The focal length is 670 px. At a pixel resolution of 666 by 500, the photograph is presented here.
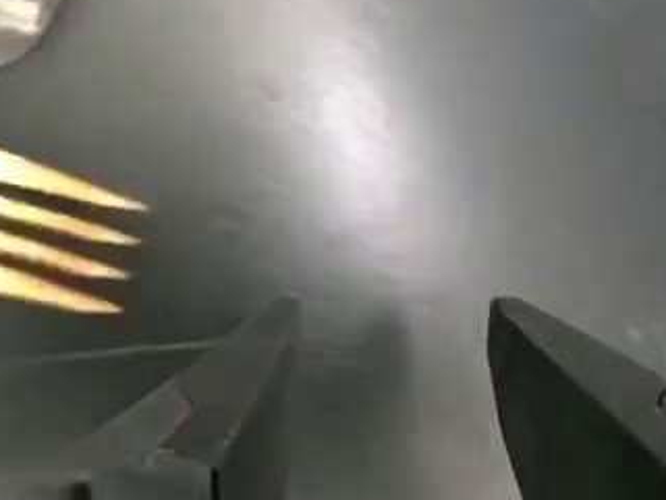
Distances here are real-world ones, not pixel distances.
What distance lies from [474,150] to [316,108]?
0.037 metres

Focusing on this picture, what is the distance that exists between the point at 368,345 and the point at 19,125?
83mm

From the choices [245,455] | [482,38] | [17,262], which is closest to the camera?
[245,455]

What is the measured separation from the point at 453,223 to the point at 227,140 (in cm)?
5.2

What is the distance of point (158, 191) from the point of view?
13.5 cm

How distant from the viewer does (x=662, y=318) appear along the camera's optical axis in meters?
0.159

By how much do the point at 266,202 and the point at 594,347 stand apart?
0.075 meters

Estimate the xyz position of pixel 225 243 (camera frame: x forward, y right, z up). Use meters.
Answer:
(0.138, -0.022, 0.001)

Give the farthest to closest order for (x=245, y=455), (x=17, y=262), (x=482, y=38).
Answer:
(x=482, y=38)
(x=17, y=262)
(x=245, y=455)

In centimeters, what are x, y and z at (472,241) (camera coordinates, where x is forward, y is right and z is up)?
(14.9, 3.1, 0.2)

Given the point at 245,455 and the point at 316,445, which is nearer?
the point at 245,455

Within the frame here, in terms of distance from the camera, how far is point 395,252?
0.145 meters

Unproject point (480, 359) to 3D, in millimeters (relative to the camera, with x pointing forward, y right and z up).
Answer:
(149, 32, -24)

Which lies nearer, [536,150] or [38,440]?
[38,440]

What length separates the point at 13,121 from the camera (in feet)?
0.420

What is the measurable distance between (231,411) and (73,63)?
0.304ft

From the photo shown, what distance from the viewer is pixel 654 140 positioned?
0.158 metres

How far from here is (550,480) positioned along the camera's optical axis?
8.3 centimetres

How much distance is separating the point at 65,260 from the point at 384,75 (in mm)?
76

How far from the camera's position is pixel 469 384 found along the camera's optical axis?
14.9cm

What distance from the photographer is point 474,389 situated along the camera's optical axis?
5.87 inches

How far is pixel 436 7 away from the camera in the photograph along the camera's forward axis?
14.7 cm
